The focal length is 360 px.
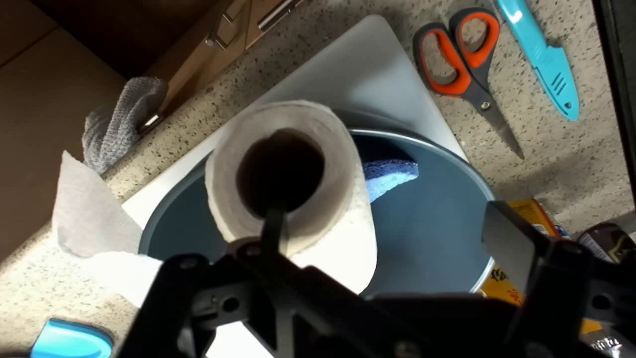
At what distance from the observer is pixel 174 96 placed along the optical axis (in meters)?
0.551

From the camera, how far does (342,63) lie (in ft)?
1.059

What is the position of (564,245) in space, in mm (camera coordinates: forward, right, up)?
(119, 80, -22)

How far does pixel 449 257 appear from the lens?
1.081 ft

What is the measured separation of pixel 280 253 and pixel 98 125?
0.469 m

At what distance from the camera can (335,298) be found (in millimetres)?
87

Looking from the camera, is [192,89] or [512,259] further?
[192,89]

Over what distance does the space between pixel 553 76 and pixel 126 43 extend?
1.120 m

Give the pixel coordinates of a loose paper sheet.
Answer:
(95, 214)

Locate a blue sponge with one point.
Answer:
(390, 174)

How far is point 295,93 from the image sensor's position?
1.108 ft

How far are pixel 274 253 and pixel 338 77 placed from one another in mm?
248

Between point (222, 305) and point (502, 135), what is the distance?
0.373m

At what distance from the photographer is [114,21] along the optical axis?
1.036 meters

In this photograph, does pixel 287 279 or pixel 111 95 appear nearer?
pixel 287 279

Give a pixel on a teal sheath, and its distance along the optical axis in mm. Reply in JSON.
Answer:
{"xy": [546, 65], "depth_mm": 343}

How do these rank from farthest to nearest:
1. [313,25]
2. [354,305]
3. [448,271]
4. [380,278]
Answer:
1. [380,278]
2. [448,271]
3. [313,25]
4. [354,305]

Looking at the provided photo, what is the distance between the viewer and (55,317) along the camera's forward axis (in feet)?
1.713

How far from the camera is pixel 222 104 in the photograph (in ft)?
1.119

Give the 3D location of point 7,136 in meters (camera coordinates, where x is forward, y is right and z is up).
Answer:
(0.677, -0.580, 0.080)

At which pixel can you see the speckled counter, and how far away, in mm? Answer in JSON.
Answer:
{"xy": [536, 159], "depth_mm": 428}
